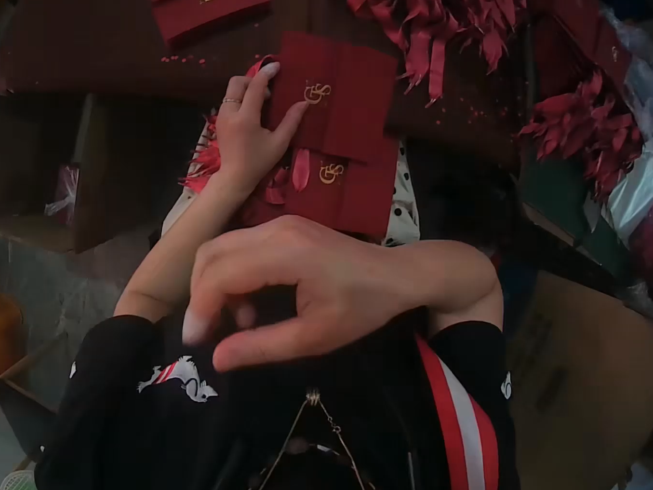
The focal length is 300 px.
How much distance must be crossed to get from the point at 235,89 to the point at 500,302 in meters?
0.38

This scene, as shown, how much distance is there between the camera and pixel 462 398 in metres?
0.19

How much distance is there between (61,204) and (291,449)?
26.02 inches

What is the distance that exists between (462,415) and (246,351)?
0.17 m

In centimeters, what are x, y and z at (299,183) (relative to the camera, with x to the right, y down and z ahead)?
(-3.1, -7.6, 35.6)

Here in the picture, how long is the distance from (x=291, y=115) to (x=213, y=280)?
24.0cm

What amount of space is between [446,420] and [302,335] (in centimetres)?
13.9

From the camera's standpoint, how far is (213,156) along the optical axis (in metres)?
0.38

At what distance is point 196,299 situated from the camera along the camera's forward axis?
14.2 cm

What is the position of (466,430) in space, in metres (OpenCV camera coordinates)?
(0.110, 0.134, 0.170)

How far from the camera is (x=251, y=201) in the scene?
0.36m

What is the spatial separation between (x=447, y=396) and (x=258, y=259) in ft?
0.59

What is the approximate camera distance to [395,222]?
16.51 inches

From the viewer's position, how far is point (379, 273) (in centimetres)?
16.0

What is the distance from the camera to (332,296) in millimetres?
146

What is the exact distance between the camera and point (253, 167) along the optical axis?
0.32 meters

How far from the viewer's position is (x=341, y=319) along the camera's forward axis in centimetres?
14.9

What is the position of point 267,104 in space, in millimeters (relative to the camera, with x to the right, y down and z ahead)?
(-65, -167, 317)
